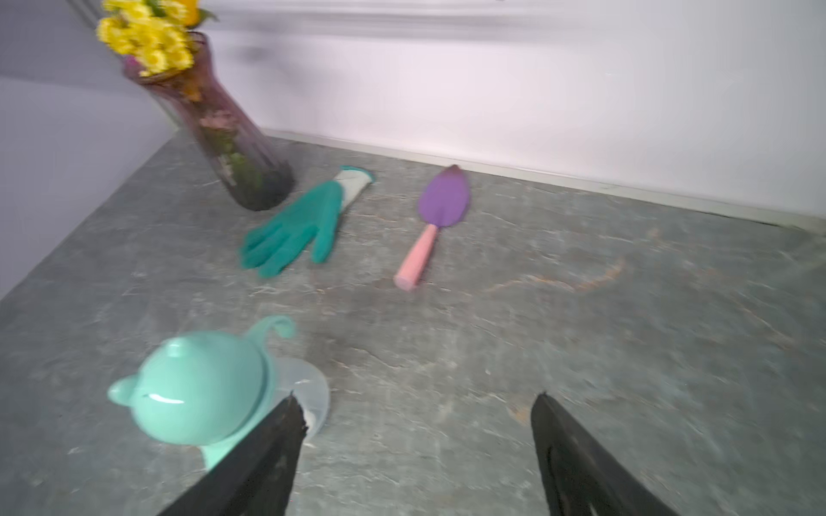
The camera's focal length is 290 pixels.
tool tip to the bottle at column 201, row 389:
159 mm
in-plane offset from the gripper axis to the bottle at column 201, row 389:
left: 133 mm and down: 63 mm
